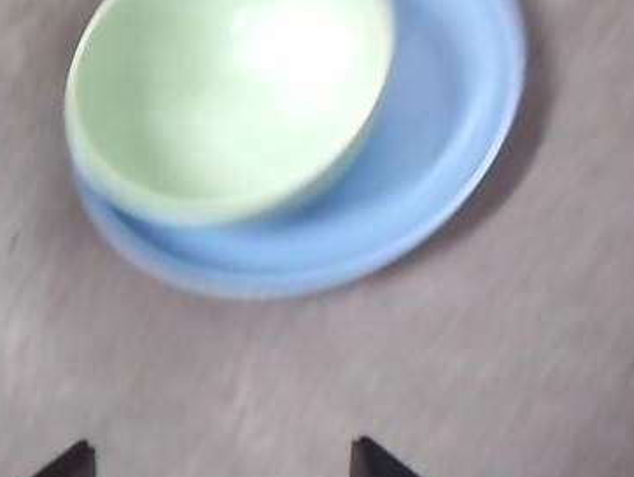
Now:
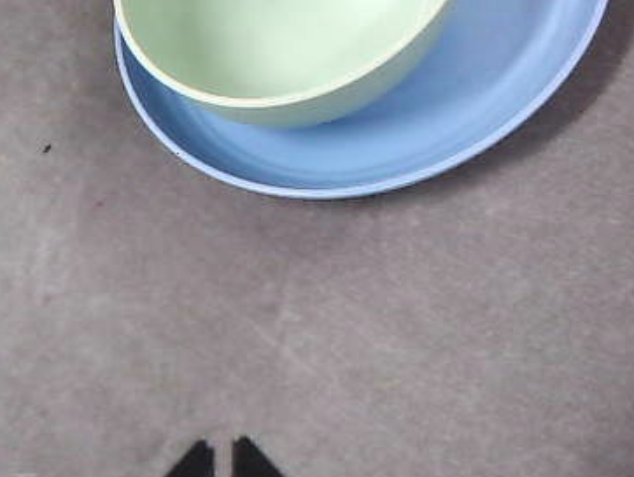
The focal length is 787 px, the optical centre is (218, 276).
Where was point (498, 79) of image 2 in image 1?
[424, 176]
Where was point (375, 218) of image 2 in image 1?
[320, 305]
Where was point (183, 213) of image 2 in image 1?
[143, 303]
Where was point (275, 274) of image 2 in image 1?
[231, 360]
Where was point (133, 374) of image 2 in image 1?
[102, 460]
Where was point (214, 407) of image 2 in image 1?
out of view
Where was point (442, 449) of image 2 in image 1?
out of view
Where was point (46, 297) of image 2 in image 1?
[17, 387]
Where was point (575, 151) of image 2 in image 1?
[495, 240]
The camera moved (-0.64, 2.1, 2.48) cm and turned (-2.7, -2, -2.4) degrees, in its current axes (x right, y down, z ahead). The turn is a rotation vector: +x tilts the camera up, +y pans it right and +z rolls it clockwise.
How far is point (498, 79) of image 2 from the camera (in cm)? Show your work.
Match in image 1: (424, 176)
Lens distortion: small
Corrected for the turn = (424, 176) rotated by (2.7, 2, 2.4) degrees = (460, 146)
Parallax in y = 146 − 79 = 67 px
Pixels from centre = 146 − 276 = -130 px
Depth = (focal length × move down − pixels from centre × move ahead) / parallax = (787 × 2.1 − (-130) × 2.48) / 67 = (1652.7 − (-322.4)) / 67 = 1975.1 / 67 = 29.5 cm
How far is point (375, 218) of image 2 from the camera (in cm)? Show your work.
Match in image 1: (320, 305)
Lens distortion: small
Corrected for the turn = (320, 305) rotated by (2.7, 2, 2.4) degrees = (347, 273)
Parallax in y = 273 − 218 = 55 px
Pixels from centre = 273 − 276 = -3 px
Depth = (focal length × move down − pixels from centre × move ahead) / parallax = (787 × 2.1 − (-3) × 2.48) / 55 = (1652.7 − (-7.44)) / 55 = 1660.14 / 55 = 30.2 cm
